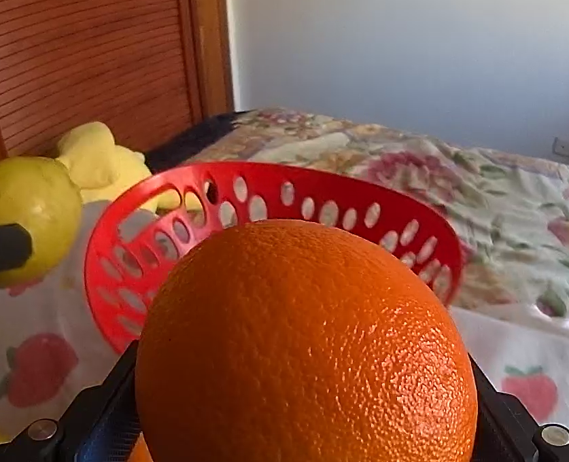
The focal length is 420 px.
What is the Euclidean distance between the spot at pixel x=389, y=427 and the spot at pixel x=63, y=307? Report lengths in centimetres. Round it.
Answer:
about 37 cm
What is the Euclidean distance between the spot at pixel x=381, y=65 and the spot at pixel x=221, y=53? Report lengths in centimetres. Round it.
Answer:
about 88 cm
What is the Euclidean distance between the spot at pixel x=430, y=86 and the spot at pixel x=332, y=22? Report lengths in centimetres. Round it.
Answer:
about 58 cm
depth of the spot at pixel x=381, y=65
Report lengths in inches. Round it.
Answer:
about 76 in
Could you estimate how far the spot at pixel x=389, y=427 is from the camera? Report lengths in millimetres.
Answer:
about 65 mm
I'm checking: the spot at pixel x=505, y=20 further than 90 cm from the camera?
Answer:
yes
